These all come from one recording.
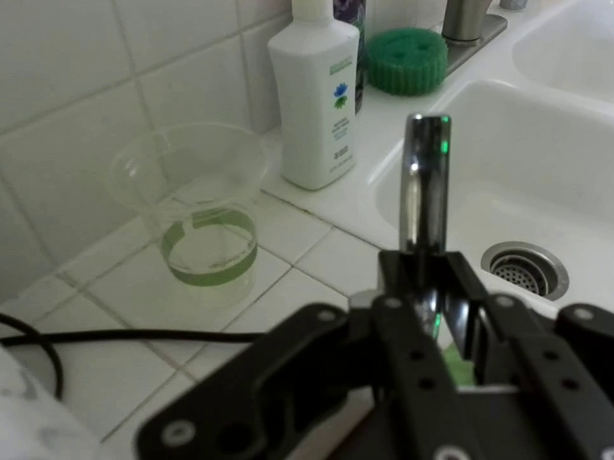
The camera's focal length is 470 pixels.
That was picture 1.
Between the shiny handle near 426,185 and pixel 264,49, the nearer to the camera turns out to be the shiny handle near 426,185.
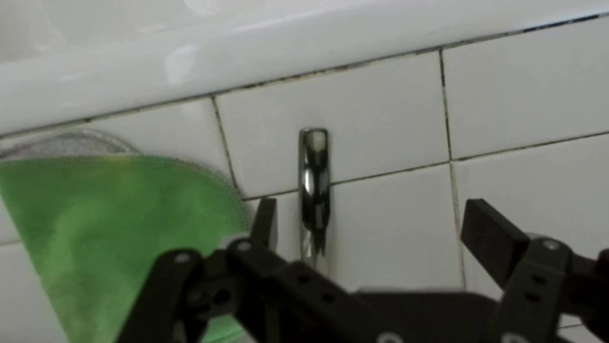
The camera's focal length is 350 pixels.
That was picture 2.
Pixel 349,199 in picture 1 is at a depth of 42.9 centimeters.
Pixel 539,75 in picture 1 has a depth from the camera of 82.1 centimeters.
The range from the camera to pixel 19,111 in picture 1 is 30.7 centimeters.
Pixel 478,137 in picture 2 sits 17.5 centimeters from the camera.
